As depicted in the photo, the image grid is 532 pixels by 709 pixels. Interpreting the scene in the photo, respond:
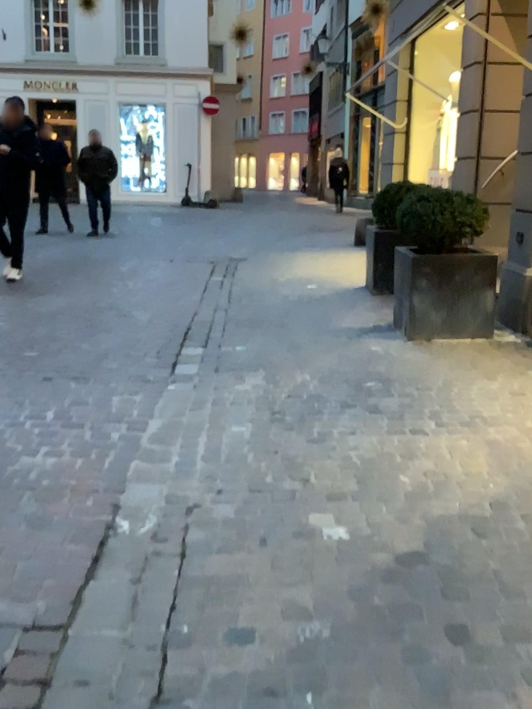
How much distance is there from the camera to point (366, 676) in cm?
198

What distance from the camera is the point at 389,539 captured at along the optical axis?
8.80 feet

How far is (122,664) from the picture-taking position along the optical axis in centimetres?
205

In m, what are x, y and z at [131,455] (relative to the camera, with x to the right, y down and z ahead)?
(-0.56, 0.42, 3.43)

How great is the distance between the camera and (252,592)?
7.77ft

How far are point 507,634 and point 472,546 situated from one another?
0.49 m

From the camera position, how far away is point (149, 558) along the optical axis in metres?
2.58

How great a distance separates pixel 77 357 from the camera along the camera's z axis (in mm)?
4856

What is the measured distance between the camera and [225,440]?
3623 millimetres

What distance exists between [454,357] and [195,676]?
3.30 meters

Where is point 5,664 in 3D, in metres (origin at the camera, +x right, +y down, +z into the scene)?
(-0.64, 0.76, 2.03)

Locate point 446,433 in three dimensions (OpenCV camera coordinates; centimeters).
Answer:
(82, 36, 368)

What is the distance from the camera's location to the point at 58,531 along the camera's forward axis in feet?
8.94

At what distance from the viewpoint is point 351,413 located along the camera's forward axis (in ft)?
13.0
